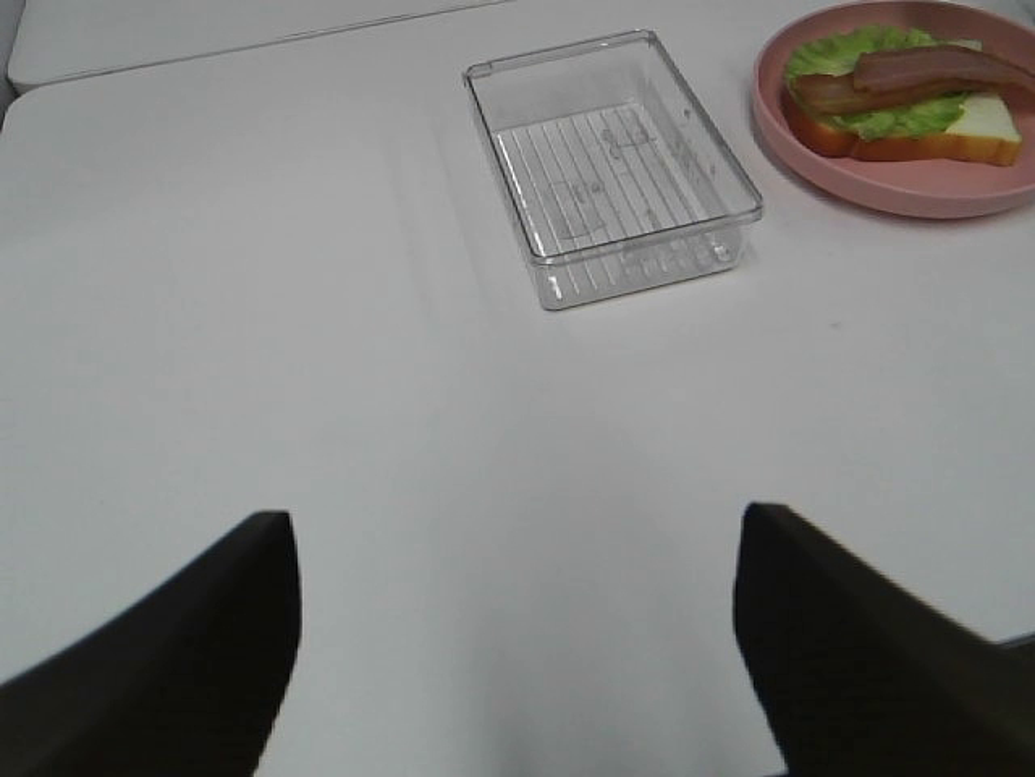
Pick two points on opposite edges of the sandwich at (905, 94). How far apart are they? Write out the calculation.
Actual size ≈ 13.9 cm
Edge pixels: (784, 83), (1008, 105)
Size in pixels = √((1008 - 784)² + (105 - 83)²) = 225 px
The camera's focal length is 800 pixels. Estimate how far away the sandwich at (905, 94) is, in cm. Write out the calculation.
Depth = focal length × actual size / size in pixels = 800 × 13.9 / 225 = 49.4 cm
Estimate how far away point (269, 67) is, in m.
0.64
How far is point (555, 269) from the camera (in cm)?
44.2
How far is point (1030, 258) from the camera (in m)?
0.47
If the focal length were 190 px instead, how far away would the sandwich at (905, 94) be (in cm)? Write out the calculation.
Depth = focal length × actual size / size in pixels = 190 × 13.9 / 225 = 11.7 cm
